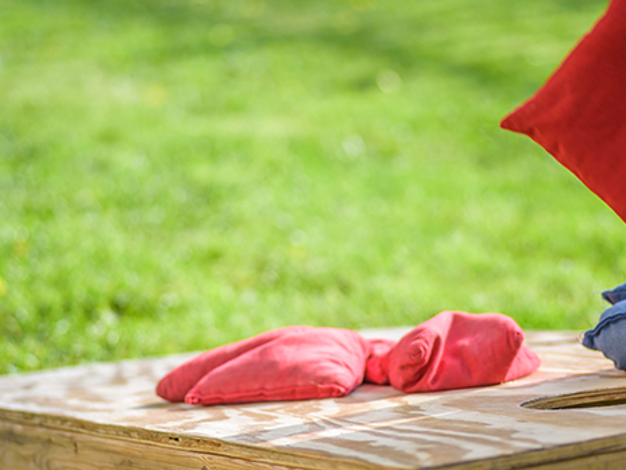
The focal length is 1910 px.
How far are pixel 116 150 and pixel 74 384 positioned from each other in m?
6.20

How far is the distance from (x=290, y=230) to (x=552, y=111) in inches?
227

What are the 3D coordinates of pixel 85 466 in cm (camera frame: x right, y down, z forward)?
(-54, 55, 453)

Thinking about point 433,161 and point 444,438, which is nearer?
point 444,438

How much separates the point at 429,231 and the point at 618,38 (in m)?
5.86

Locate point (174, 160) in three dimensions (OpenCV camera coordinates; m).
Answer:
(-0.84, -0.45, 11.58)

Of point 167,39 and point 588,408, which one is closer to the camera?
point 588,408

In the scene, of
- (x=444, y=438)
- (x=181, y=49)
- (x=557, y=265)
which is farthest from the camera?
(x=181, y=49)

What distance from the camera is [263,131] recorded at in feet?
41.0

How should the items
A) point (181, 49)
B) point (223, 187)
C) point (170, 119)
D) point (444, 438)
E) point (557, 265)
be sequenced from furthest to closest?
point (181, 49) → point (170, 119) → point (223, 187) → point (557, 265) → point (444, 438)

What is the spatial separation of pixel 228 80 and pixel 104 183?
3.69 meters

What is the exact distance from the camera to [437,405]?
13.3 ft

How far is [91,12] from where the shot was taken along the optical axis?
56.1 feet

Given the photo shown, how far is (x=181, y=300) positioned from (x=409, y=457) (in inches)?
215

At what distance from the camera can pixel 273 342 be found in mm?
4789

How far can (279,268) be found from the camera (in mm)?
9303

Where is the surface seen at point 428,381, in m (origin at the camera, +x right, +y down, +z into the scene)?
(0.27, 0.34, 4.44)

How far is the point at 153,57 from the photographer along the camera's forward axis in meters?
15.0

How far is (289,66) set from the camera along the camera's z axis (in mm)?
14934

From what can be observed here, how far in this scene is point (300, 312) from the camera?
8.29 meters

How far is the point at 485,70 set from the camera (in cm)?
1463

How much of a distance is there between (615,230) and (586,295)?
1.32 metres
